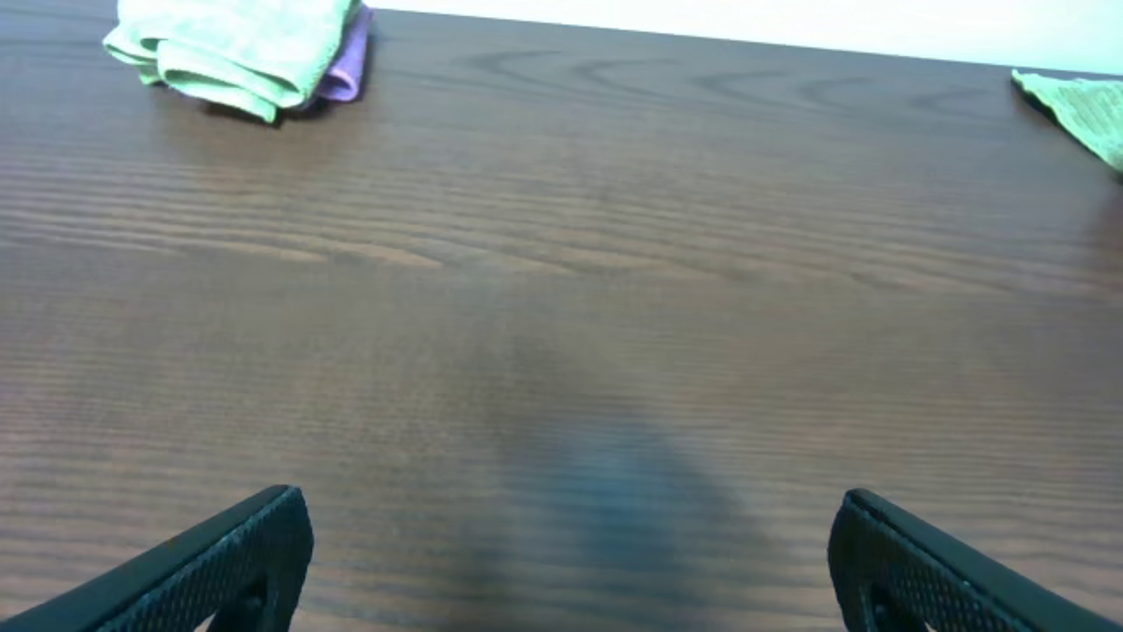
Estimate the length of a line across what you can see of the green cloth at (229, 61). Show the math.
Physical size ≈ 12.8 cm
Endpoints: (121, 61), (330, 61)
Apparent size = 330 − 121 = 209 px
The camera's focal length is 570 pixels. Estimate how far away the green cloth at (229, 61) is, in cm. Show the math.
Depth = focal length × physical size / apparent size = 570 × 12.8 / 209 = 34.9 cm
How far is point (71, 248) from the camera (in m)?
0.294
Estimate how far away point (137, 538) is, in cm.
20.5
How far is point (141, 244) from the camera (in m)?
0.301
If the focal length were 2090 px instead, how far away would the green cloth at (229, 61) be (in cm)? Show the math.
Depth = focal length × physical size / apparent size = 2090 × 12.8 / 209 = 128.0 cm
